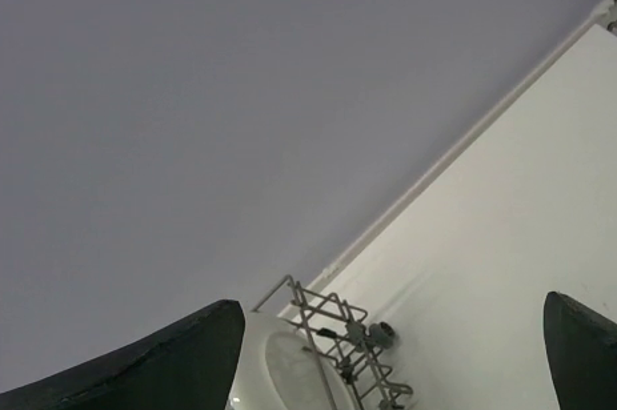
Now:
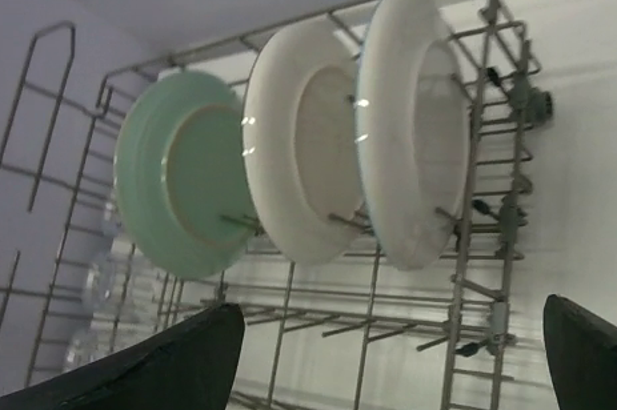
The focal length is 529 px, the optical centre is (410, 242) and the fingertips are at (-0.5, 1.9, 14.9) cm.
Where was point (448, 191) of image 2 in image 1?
out of view
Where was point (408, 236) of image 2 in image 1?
out of view
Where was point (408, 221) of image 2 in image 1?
out of view
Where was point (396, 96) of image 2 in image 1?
[257, 380]
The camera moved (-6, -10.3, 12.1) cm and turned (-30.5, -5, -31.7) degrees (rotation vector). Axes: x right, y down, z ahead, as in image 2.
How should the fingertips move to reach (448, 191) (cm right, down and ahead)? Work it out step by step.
Match in image 1: out of view, so can't triangulate
Depth by eye ≈ 40.0 cm
Right of the camera = (x - centre x) × depth / focal length = (448 - 410) × 40.0 / 529 = 2.9 cm
Down from the camera = (y - centre y) × depth / focal length = (191 - 242) × 40.0 / 529 = -3.9 cm
From the fingertips = (right, down, depth) - fingertips = (2.9, -3.9, 40.0) - (-0.5, 1.9, 14.9) = (3.4, -5.8, 25.1) cm
Between the fingers? no
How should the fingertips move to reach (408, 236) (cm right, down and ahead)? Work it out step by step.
Match in image 1: out of view, so can't triangulate
Depth by eye ≈ 35.6 cm
Right of the camera = (x - centre x) × depth / focal length = (408 - 410) × 35.6 / 529 = -0.1 cm
Down from the camera = (y - centre y) × depth / focal length = (236 - 242) × 35.6 / 529 = -0.4 cm
From the fingertips = (right, down, depth) - fingertips = (-0.1, -0.4, 35.6) - (-0.5, 1.9, 14.9) = (0.4, -2.3, 20.7) cm
Between the fingers? no
